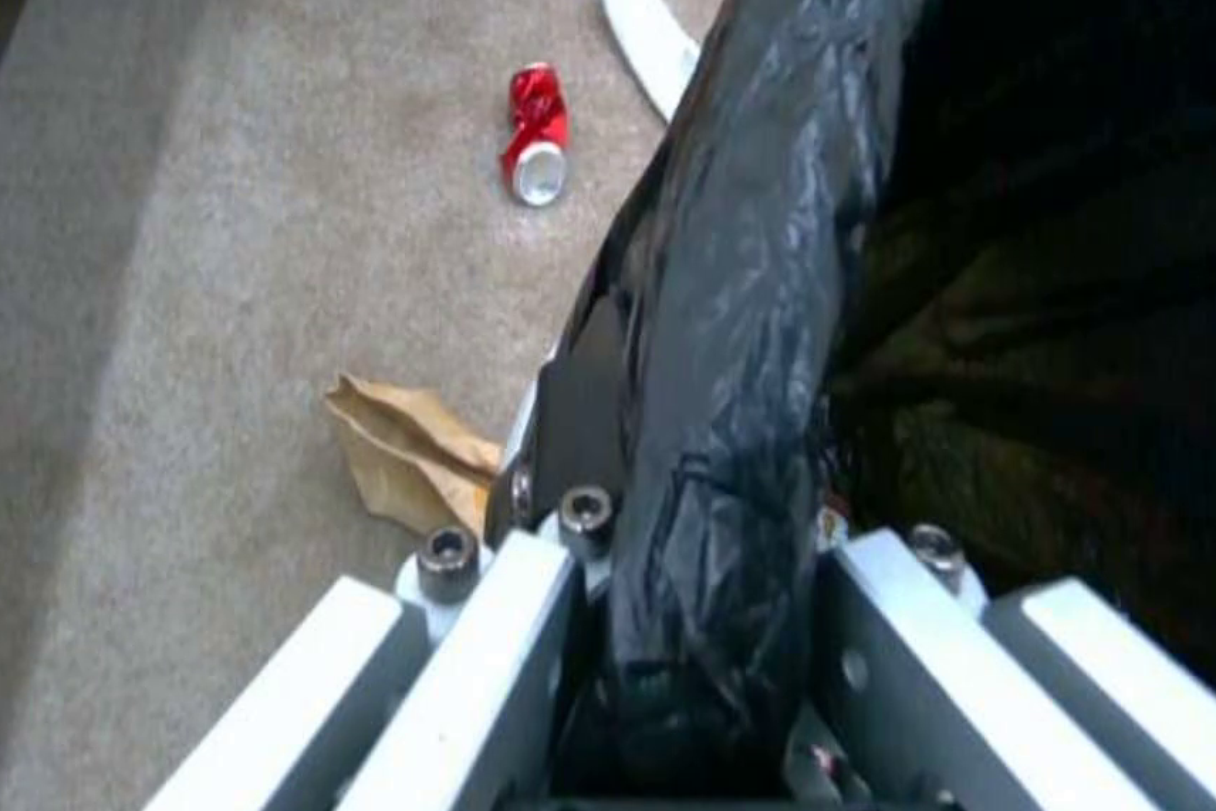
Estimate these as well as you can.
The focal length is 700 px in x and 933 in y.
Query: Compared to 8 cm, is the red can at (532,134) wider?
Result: No.
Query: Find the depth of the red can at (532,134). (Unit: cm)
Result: Its depth is about 68.1 cm.
